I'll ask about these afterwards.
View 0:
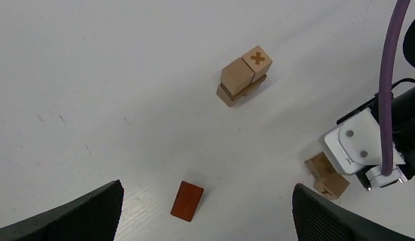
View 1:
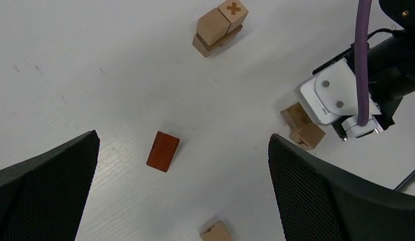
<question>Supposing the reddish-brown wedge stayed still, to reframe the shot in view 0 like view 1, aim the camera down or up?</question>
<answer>down</answer>
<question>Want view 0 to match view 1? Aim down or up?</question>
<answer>down</answer>
